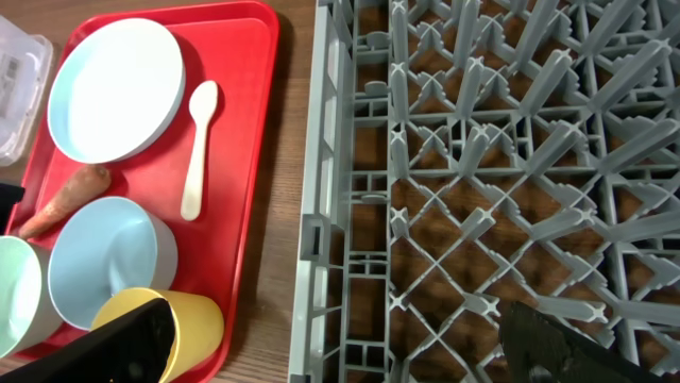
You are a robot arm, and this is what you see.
Which side should I shove the yellow plastic cup from, right or left, so it slides out of the frame across the closer side edge? Answer: Right
If something struck the yellow plastic cup on its right as seen in the photo, would the yellow plastic cup move toward the middle or the edge of the frame? Answer: The edge
